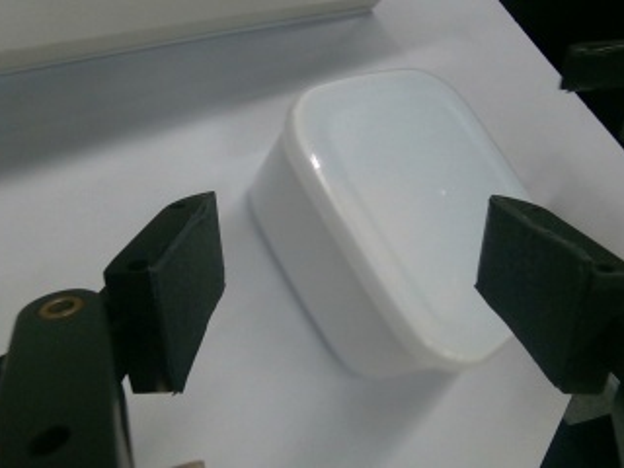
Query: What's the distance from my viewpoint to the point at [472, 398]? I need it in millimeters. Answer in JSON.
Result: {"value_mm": 221}
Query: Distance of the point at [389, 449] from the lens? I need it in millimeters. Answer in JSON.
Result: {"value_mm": 187}
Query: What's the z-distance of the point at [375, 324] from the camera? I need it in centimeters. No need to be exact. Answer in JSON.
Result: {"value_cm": 16}
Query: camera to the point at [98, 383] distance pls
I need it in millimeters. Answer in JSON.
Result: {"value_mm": 55}
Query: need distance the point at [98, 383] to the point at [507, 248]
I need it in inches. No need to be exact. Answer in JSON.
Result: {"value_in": 3}
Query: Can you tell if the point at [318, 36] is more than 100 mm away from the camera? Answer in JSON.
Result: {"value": true}
